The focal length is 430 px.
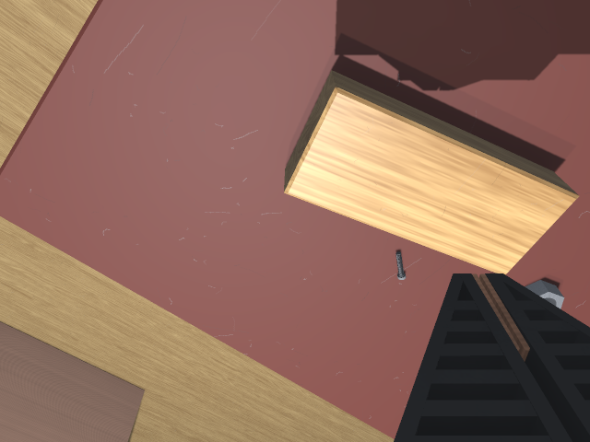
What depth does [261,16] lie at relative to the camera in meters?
0.171

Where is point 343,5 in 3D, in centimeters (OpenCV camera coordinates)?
(1.9, -8.5, 16.9)

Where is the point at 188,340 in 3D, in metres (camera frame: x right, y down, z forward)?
(-0.324, 0.363, 1.304)

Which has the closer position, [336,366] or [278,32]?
[278,32]

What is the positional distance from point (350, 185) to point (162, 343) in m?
1.272

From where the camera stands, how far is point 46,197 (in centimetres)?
21.8

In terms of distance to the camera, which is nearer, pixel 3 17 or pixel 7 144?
pixel 3 17

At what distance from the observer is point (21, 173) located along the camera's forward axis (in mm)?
211

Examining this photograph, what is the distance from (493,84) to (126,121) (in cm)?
16.3

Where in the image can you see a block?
[421, 178]

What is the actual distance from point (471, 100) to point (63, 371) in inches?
56.78

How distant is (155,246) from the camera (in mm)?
235

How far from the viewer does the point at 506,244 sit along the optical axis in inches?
7.90

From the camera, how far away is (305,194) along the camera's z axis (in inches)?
7.33

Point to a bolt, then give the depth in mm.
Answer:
(401, 273), 240 mm

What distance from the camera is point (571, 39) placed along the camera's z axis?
17.5 cm

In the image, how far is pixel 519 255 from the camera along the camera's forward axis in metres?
0.204

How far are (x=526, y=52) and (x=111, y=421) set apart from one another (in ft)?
4.799

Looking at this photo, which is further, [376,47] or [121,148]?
[121,148]
